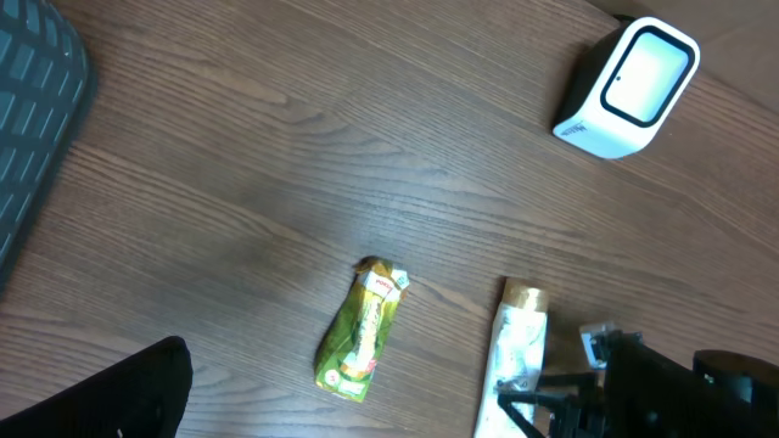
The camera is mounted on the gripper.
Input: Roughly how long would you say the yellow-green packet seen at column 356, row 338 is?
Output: Around 13.6 cm long.
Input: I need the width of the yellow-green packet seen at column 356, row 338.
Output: Best guess: 5.4 cm.
